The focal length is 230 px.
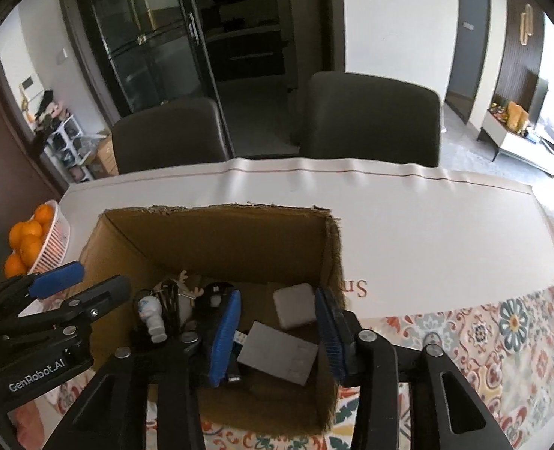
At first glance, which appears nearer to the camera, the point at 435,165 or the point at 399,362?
the point at 399,362

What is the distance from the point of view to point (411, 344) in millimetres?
221

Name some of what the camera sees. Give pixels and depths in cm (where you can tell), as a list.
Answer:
- white plug adapter (296, 305): 23.1 cm
- grey flat box (277, 352): 20.6 cm
- small medic figurine (152, 315): 18.9 cm
- open cardboard box (213, 215): 17.8 cm
- patterned cloth (517, 332)

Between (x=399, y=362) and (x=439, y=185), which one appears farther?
(x=439, y=185)

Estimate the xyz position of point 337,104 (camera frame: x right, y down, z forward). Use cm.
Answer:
(15.1, -30.3, 50.7)

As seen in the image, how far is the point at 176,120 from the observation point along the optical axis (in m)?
0.461

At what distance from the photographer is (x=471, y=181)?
0.364 m

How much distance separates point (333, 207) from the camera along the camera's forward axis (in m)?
0.359

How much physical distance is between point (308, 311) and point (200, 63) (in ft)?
4.447

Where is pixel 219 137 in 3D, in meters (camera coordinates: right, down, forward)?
(-0.124, -0.192, 0.469)

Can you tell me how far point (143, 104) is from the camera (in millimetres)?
1253

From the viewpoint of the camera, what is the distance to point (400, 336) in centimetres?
23.0

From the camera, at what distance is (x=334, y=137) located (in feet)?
1.825

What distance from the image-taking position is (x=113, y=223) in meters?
0.208

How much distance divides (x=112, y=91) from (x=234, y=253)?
169.6 centimetres

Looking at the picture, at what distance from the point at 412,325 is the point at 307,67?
4.526 ft

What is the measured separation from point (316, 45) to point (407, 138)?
0.929 meters

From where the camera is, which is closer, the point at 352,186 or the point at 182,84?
the point at 352,186
